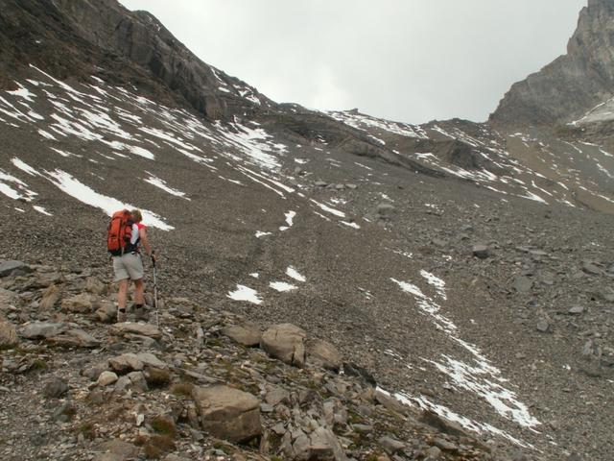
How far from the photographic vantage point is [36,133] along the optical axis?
34969 mm

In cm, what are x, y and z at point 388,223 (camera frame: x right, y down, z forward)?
(849, -75, 4606)

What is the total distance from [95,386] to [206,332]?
3986 millimetres

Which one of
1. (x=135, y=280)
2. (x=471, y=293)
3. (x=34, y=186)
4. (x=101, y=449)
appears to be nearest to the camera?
(x=101, y=449)

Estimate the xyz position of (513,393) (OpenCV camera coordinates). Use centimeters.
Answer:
(904, 711, 1922)

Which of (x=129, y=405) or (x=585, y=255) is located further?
(x=585, y=255)

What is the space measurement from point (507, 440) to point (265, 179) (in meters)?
42.6

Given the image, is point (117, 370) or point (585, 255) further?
point (585, 255)

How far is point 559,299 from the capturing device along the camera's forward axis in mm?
29875

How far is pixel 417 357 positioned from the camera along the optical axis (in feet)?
62.3

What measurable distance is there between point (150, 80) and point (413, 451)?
83.1 metres

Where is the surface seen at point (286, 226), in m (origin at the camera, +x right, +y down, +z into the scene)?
(-1.72, -0.36, 36.56)

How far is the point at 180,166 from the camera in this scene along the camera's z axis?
143 ft

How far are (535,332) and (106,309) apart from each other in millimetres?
24344

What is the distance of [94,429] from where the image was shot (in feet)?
19.0

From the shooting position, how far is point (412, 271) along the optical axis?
1312 inches

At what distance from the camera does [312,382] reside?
9.86 m

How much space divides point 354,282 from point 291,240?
7.09 metres

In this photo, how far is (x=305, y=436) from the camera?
23.2ft

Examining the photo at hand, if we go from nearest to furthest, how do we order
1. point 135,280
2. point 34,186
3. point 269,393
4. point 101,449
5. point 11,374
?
1. point 101,449
2. point 11,374
3. point 269,393
4. point 135,280
5. point 34,186

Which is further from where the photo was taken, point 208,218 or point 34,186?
point 208,218

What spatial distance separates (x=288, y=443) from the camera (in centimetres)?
692

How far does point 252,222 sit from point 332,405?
26459 mm
